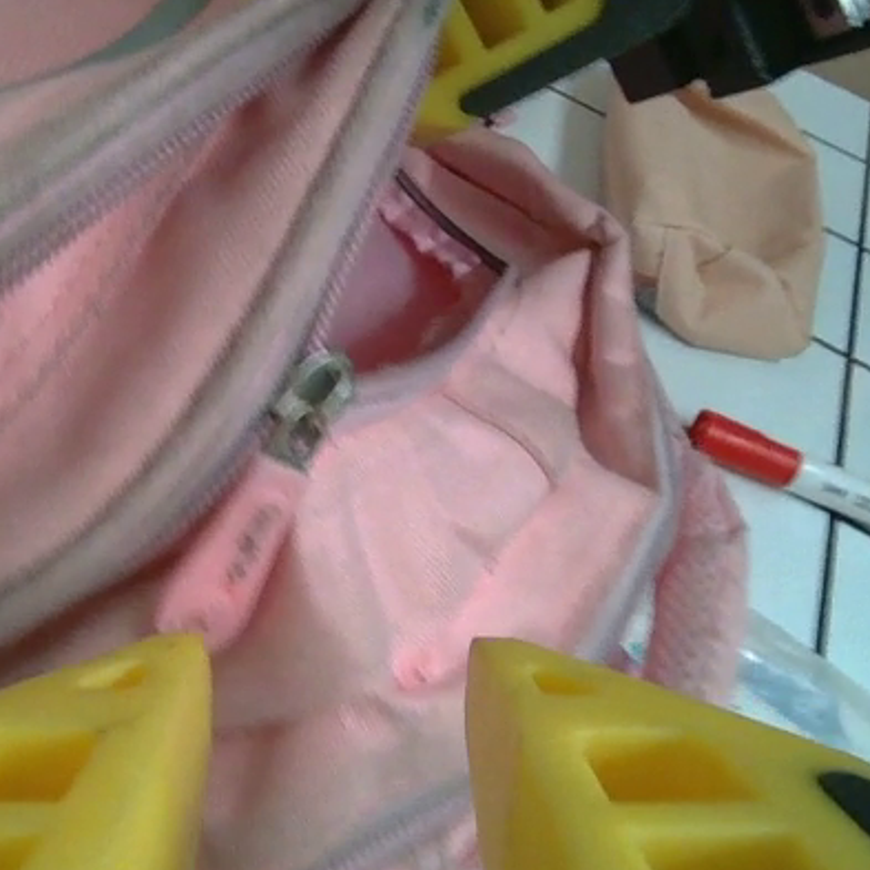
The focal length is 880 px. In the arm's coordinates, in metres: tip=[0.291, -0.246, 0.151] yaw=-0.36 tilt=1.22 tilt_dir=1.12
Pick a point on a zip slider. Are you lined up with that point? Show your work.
Zip slider: at (211, 592)
Going straight down, the gripper lands at: (252, 817)
Error right in the image ≈ -0.011 m
Error up in the image ≈ 0.021 m
Image right, in the arm's axes = (cos(yaw), sin(yaw)) = (cos(-0.36), sin(-0.36)) = (0.936, -0.352)
Image up, in the arm's axes = (-sin(yaw), cos(yaw)) = (0.352, 0.936)
Move = error right × image right + error up × image up = -0.011 × (0.936, -0.352) + 0.021 × (0.352, 0.936) = (-0.003, 0.024) m
Target = tip + move = (0.291, -0.246) + (-0.003, 0.024) = (0.288, -0.222) m
Distance to move = √((-0.003)² + 0.024²) = 0.024 m
Lined up (within 0.02 m)? 0.024 ≥ 0.02, so no
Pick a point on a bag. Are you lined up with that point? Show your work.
Bag: at (65, 326)
Going straight down, the gripper lands at: (252, 817)
Error right in the image ≈ -0.038 m
Error up in the image ≈ 0.053 m
Image right, in the arm's axes = (cos(yaw), sin(yaw)) = (cos(-0.36), sin(-0.36)) = (0.936, -0.352)
Image up, in the arm's axes = (-sin(yaw), cos(yaw)) = (0.352, 0.936)
Move = error right × image right + error up × image up = -0.038 × (0.936, -0.352) + 0.053 × (0.352, 0.936) = (-0.017, 0.063) m
Target = tip + move = (0.291, -0.246) + (-0.017, 0.063) = (0.274, -0.183) m
Distance to move = √((-0.017)² + 0.063²) = 0.065 m
Lined up (within 0.02 m)? 0.065 ≥ 0.02, so no
